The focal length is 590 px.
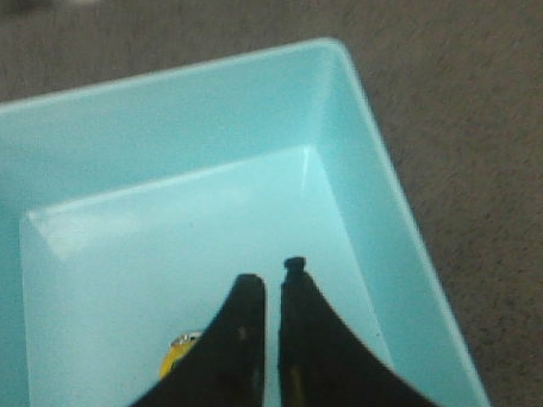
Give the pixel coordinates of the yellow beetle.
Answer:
(180, 350)

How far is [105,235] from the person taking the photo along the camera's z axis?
0.392 m

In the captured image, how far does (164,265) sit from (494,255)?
0.720ft

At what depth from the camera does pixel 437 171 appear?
42.5 centimetres

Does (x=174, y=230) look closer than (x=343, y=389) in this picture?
No

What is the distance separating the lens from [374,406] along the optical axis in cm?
6.7

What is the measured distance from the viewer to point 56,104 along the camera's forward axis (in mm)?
315

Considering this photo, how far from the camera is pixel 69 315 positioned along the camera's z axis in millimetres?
369

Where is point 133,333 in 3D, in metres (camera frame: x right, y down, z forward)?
(-0.084, 0.080, 0.366)

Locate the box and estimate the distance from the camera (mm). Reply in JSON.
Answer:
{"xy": [367, 179], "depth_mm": 336}

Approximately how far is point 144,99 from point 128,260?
113 mm

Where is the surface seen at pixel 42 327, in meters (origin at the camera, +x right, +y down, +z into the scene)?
(-0.140, 0.076, 0.366)

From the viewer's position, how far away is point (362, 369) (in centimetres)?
7.7

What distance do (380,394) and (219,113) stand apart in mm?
299

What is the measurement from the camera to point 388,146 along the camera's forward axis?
0.433 meters

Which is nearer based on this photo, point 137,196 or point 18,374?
point 18,374

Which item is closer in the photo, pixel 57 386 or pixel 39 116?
pixel 39 116

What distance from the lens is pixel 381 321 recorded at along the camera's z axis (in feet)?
1.205

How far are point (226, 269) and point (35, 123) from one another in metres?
0.146
